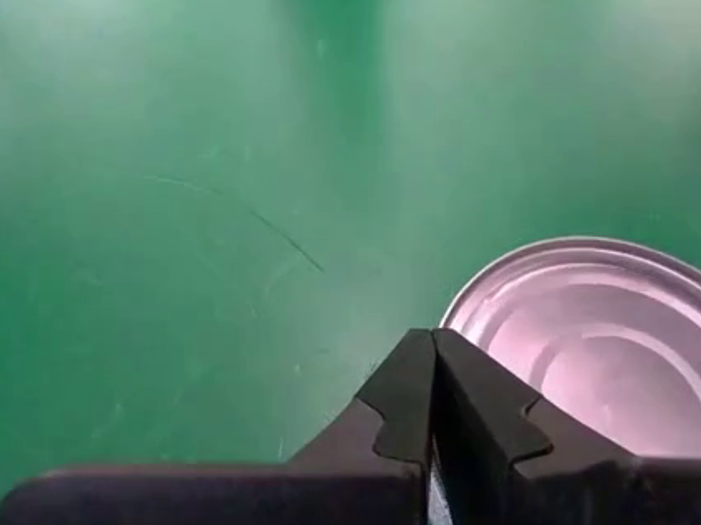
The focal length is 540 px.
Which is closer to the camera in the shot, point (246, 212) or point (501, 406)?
point (501, 406)

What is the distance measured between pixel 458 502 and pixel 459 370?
2.0 centimetres

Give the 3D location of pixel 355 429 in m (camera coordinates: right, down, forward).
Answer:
(0.001, 0.020, 0.065)

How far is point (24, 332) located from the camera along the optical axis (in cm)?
13.2

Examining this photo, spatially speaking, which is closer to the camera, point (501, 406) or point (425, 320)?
point (501, 406)

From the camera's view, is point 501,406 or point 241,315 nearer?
point 501,406

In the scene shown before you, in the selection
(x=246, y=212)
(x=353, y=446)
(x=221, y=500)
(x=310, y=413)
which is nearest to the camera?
(x=221, y=500)

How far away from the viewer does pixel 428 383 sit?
78mm

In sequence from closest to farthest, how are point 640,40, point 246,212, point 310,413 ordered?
point 310,413, point 246,212, point 640,40

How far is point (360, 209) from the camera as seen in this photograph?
146 mm

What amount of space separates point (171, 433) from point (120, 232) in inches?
2.12

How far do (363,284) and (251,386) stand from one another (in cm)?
3.6

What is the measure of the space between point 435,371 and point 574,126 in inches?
4.42

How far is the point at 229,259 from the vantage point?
0.138m

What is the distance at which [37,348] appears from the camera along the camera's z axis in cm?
13.0

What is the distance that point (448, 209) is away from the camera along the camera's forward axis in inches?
5.75

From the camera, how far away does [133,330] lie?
5.20 inches

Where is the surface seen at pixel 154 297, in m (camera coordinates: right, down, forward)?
(-0.047, 0.009, 0.134)

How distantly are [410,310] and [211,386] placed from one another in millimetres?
49

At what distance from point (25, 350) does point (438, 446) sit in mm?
100

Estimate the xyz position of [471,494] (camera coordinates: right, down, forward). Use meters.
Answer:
(0.017, 0.032, 0.073)

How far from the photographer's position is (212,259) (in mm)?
138

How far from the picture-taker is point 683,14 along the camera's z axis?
0.195m
